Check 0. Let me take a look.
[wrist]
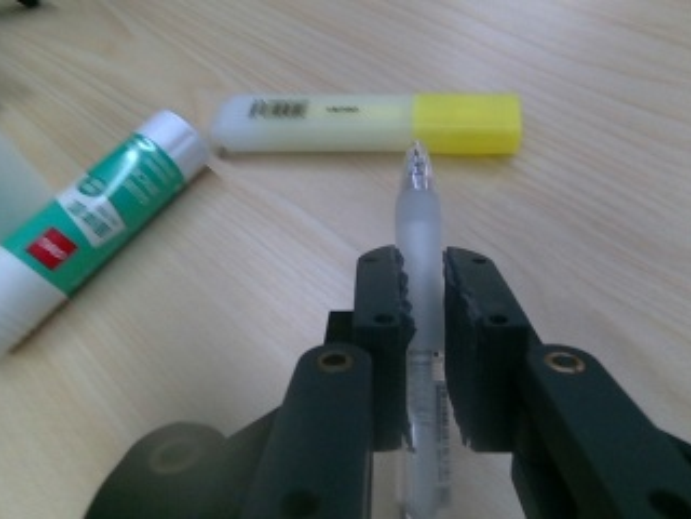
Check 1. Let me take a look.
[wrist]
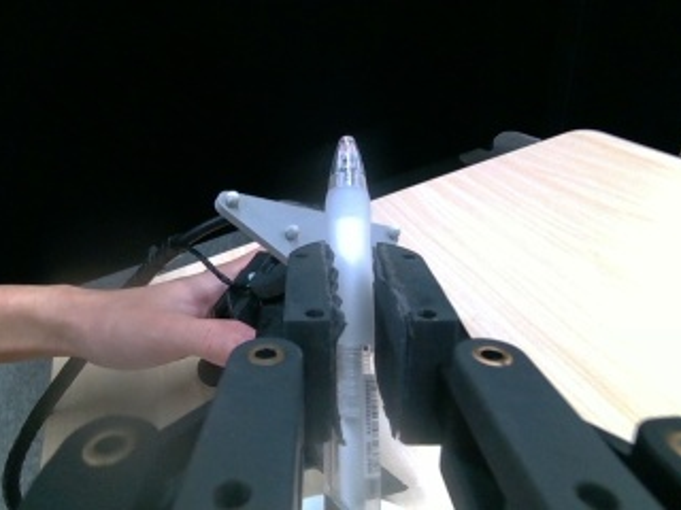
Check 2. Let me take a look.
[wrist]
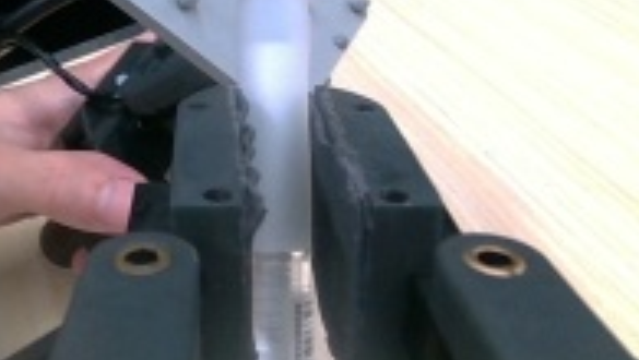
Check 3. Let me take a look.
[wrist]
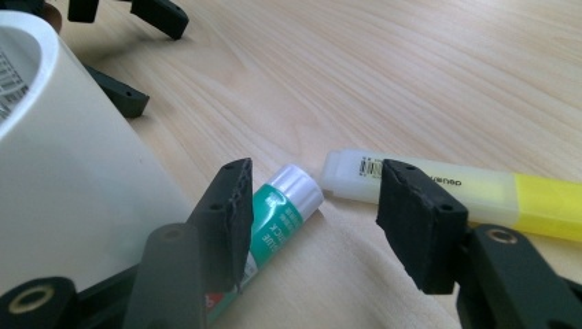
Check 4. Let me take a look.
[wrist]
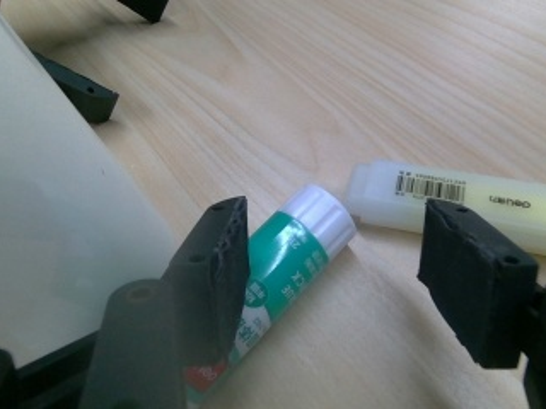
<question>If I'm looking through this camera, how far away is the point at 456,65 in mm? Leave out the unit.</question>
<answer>178</answer>
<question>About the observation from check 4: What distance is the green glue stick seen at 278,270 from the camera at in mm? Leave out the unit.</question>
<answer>113</answer>
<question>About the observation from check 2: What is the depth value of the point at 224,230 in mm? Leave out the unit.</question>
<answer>78</answer>
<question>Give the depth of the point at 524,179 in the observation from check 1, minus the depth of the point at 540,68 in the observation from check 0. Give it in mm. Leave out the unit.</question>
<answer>280</answer>
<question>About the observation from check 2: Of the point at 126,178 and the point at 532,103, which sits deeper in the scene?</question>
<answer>point at 532,103</answer>
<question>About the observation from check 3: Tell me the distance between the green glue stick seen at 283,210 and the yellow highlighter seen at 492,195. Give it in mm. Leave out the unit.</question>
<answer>87</answer>
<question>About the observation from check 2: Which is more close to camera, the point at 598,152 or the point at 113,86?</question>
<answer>point at 113,86</answer>
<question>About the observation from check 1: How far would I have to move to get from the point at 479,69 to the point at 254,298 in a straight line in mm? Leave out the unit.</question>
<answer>871</answer>
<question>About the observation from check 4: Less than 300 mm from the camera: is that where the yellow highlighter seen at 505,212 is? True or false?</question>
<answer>true</answer>
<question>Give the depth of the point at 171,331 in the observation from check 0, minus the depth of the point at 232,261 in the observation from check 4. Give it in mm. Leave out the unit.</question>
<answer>75</answer>
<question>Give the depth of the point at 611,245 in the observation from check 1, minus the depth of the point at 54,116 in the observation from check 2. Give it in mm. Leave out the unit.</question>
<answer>158</answer>
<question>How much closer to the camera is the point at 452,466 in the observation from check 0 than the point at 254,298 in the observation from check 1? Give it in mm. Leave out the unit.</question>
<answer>101</answer>
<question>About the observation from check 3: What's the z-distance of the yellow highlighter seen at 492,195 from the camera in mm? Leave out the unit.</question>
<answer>124</answer>
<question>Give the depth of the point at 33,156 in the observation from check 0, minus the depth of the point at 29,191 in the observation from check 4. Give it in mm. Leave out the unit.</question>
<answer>139</answer>
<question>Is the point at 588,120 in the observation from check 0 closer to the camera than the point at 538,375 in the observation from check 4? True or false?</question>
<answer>false</answer>
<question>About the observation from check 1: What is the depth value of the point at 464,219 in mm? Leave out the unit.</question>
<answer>441</answer>
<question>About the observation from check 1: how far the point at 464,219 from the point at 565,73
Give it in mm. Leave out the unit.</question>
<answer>788</answer>
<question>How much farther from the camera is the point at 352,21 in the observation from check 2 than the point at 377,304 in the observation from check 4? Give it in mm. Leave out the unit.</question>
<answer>82</answer>
